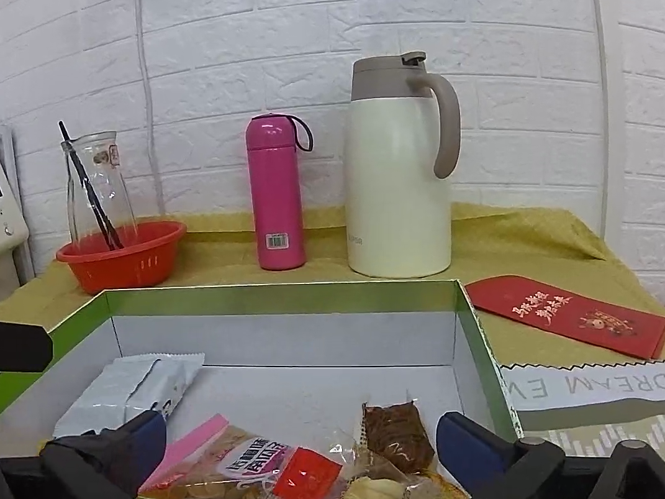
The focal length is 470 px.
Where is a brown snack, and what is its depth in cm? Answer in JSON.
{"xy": [393, 430], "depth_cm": 23.1}
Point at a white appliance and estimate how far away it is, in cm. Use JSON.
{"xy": [403, 136], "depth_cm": 47.9}
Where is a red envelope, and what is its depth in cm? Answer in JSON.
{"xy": [634, 332], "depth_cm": 33.4}
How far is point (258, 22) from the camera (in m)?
0.556
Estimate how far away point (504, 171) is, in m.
0.578
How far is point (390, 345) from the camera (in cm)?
33.1
